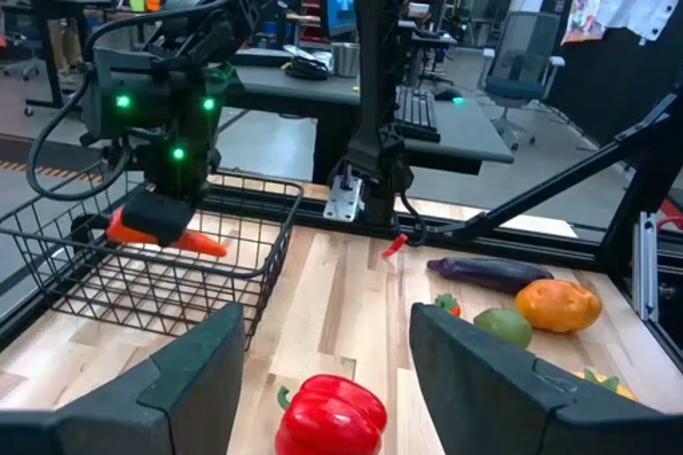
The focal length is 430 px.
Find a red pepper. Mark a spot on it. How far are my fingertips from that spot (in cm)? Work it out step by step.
Where the fingertips would meet: at (329, 321), depth ≈ 11.0 cm
Red pepper: at (334, 416), depth ≈ 32.5 cm
Ahead = object depth - fingertip depth = 32.5 - 11.0 = 21.5 cm
Right of the fingertips ≈ 2.4 cm
Down from the fingertips ≈ 11.0 cm
Total distance = sqrt(ahead^2 + right^2 + down^2) = sqrt(21.5^2 + 2.4^2 + 11.0^2) = 24.3 cm
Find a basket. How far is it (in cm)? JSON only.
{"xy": [145, 287], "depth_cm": 55.8}
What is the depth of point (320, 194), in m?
0.822
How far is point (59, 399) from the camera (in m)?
0.403
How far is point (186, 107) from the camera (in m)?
0.409
